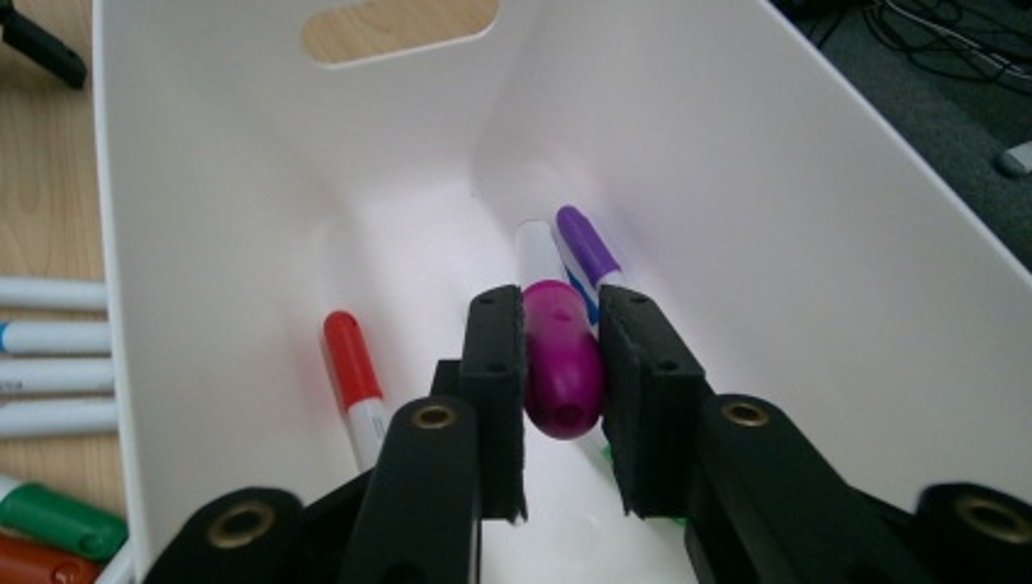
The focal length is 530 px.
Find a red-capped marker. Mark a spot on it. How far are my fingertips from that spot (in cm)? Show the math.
Where the fingertips would meet: pixel (556, 323), depth ≈ 11.2 cm
Red-capped marker: pixel (354, 366), depth ≈ 23.3 cm
Forward = object depth − fingertip depth = 23.3 − 11.2 = 12.1 cm
Right of the fingertips ≈ -7.9 cm
Down from the fingertips ≈ 2.6 cm
Distance = √(forward² + right² + down²) = √(12.1² + (-7.9)² + 2.6²) = 14.7 cm
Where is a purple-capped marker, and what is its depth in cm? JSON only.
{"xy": [585, 244], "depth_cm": 26.9}
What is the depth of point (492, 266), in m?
0.28
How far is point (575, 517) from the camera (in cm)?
22.4
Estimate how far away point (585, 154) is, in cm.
27.6
